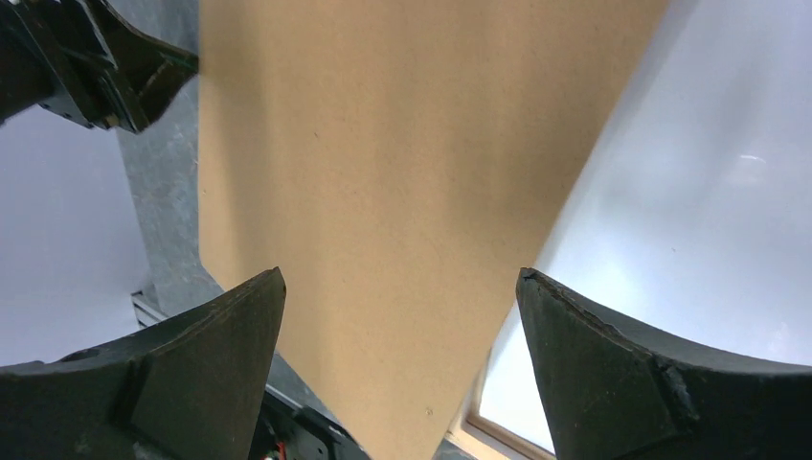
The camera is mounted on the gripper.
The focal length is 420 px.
- If we only count the gripper's forward direction, how far is the hardboard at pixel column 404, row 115 from the fingertips? I need it in cm. No need to be exact.
= 11
